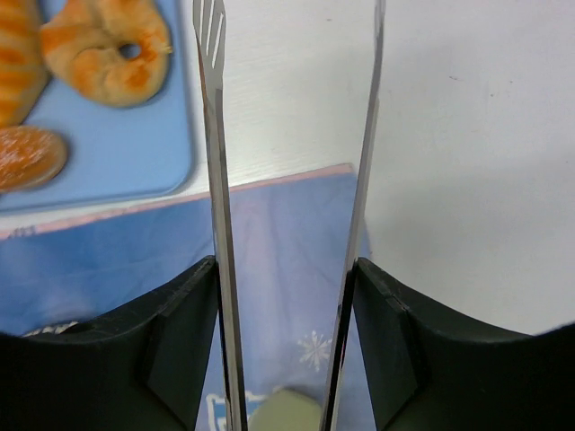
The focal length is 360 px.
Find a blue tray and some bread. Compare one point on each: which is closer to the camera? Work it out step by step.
Blue tray: at (130, 153), depth ≈ 33.9 cm
Bread: at (83, 40), depth ≈ 29.7 cm
Compare the depths: 29.7 < 33.9
Closer to the camera: bread
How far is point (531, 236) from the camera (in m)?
0.294
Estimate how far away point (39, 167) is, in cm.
32.0
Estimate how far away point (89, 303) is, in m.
0.348
